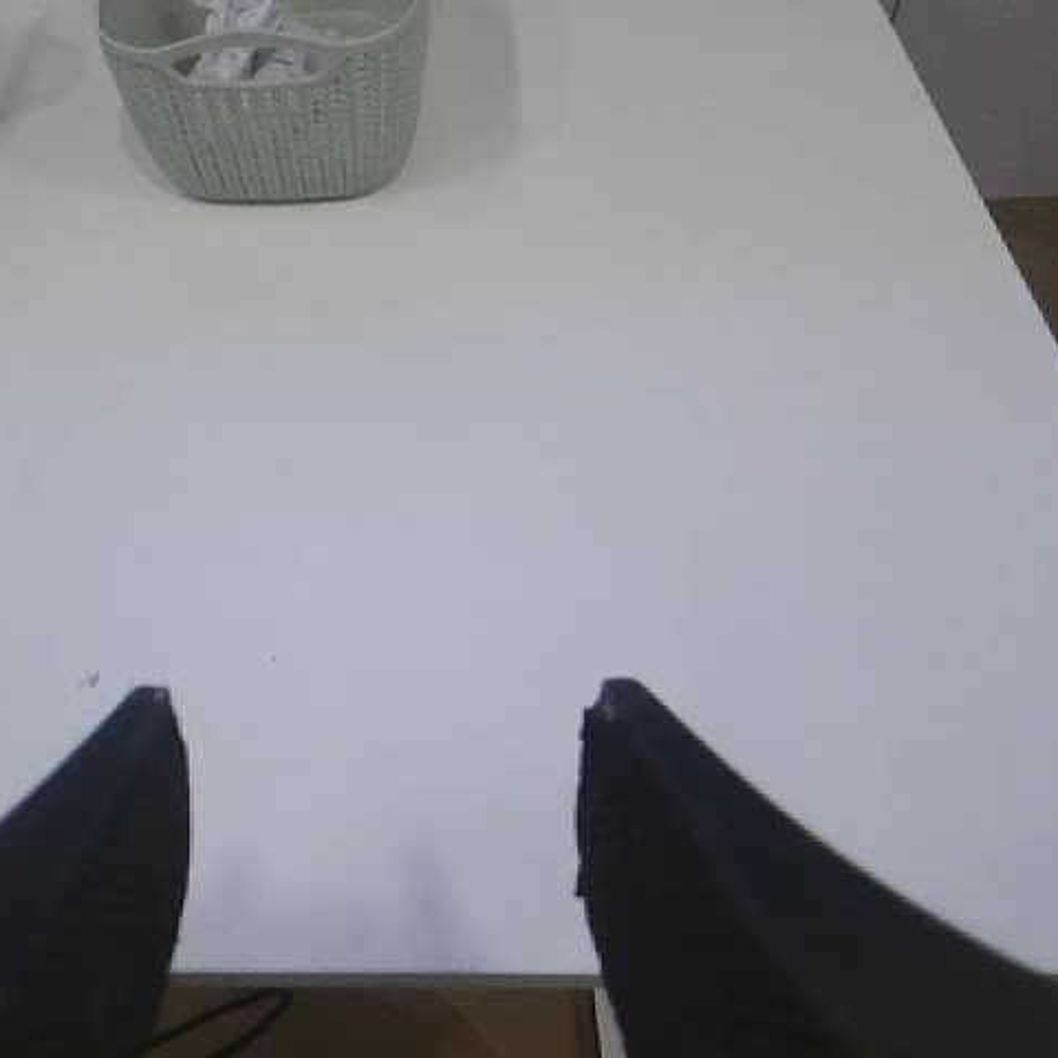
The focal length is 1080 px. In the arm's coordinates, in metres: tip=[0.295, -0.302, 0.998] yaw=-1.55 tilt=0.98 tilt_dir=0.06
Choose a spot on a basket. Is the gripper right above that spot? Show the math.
Basket: pixel (329, 133)
Going straight down, the gripper lands at: (414, 993)
Offset right in the picture ~ -0.027 m
Offset up in the picture ~ 0.371 m
Picture right, in the arm's axes = (cos(yaw), sin(yaw)) = (cos(-1.55), sin(-1.55)) = (0.021, -1.000)
Picture up, in the arm's axes = (-sin(yaw), cos(yaw)) = (1.000, 0.021)
Move = offset right * picture right + offset up * picture up = -0.027 * (0.021, -1.000) + 0.371 * (1.000, 0.021) = (0.370, 0.035) m
Goal = tip + move = (0.295, -0.302) + (0.370, 0.035) = (0.665, -0.267) m
Distance to move = sqrt(0.370**2 + 0.035**2) = 0.372 m
Lined up (within 0.02 m)? 0.372 >= 0.02, so no
